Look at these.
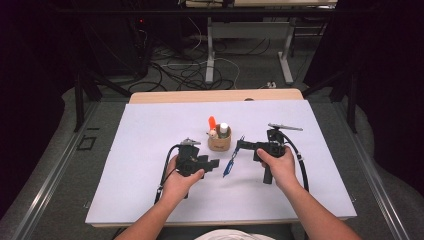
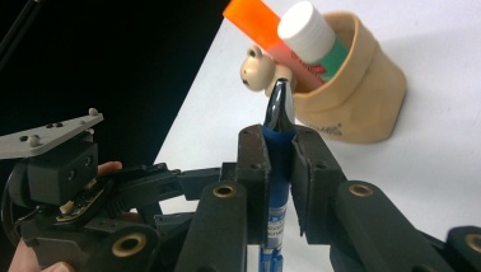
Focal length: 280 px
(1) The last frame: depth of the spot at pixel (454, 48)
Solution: roughly 184 mm
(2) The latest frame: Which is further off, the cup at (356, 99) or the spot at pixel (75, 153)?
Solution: the spot at pixel (75, 153)
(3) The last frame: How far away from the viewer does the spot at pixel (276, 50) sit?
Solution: roughly 195 mm
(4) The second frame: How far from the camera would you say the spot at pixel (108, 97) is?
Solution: roughly 1057 mm
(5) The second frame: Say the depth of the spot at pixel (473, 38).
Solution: roughly 177 mm
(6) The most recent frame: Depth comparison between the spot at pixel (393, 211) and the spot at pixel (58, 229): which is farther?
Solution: the spot at pixel (58, 229)
